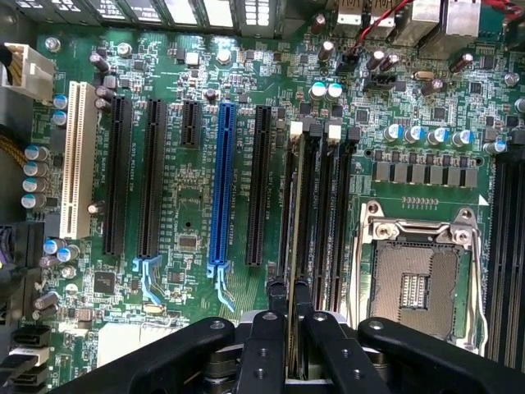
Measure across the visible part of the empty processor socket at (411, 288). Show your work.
Real size: about 4.7 cm
Endpoints: (374, 285), (452, 292)
Size in pixels = sqrt((452 - 374)^2 + (292 - 285)^2) = 78 px
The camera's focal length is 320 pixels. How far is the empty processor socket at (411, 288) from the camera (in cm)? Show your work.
Depth = focal length * real size / size in pixels = 320 * 4.7 / 78 = 19.3 cm
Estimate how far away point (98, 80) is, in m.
0.185
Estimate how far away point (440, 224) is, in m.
0.188
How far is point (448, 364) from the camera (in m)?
0.081
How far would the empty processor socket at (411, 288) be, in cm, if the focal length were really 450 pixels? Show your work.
Depth = focal length * real size / size in pixels = 450 * 4.7 / 78 = 27.1 cm
